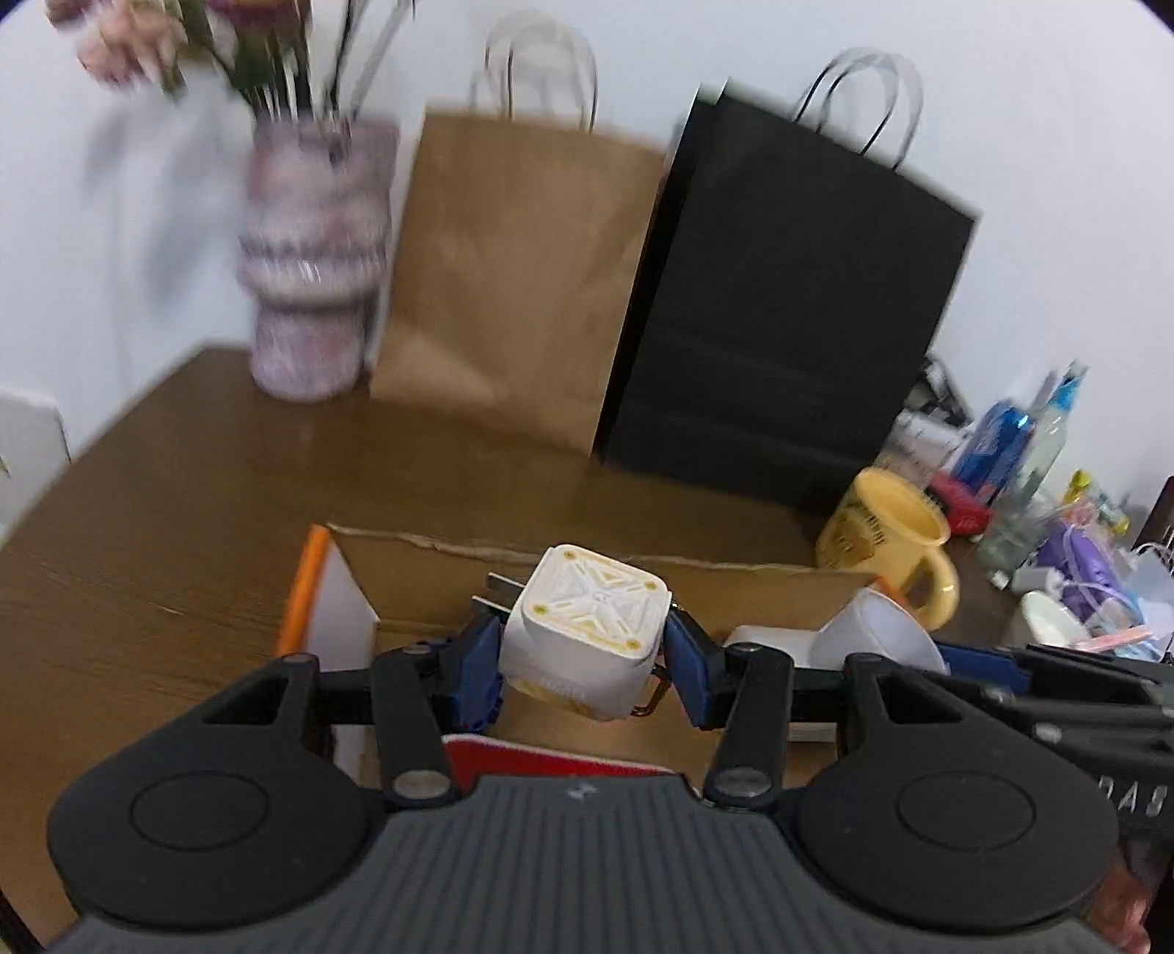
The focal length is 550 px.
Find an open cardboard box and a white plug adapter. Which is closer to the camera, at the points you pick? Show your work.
Open cardboard box: at (441, 580), depth ≈ 25.6 cm
White plug adapter: at (588, 632), depth ≈ 13.5 cm
Comparison: 13.5 < 25.6
Closer to the camera: white plug adapter
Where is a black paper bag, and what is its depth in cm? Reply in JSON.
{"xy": [793, 309], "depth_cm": 39.0}
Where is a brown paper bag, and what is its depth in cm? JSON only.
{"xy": [514, 279], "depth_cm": 41.3}
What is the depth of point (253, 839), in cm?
4.3
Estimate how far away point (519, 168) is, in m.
0.375
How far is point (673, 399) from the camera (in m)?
0.433
